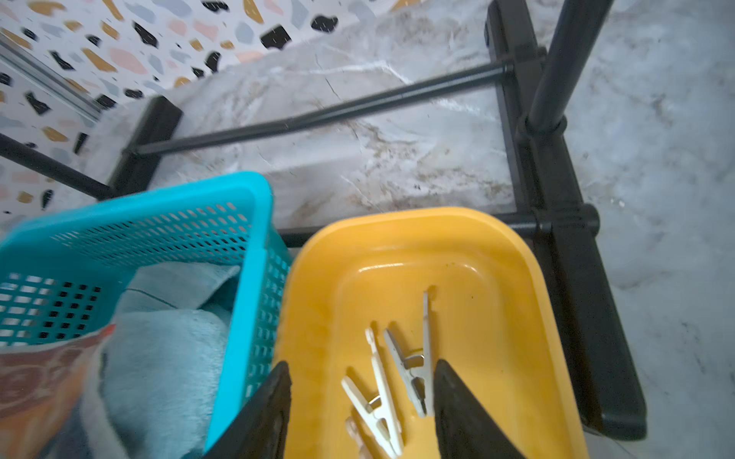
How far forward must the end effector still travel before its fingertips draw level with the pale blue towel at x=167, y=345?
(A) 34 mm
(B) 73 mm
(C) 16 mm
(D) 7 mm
(B) 73 mm
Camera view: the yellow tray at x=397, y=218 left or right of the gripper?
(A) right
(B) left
(A) right
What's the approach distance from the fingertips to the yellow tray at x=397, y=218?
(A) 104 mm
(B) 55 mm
(A) 104 mm
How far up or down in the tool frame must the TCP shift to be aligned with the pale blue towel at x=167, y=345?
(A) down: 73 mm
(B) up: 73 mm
(A) down: 73 mm
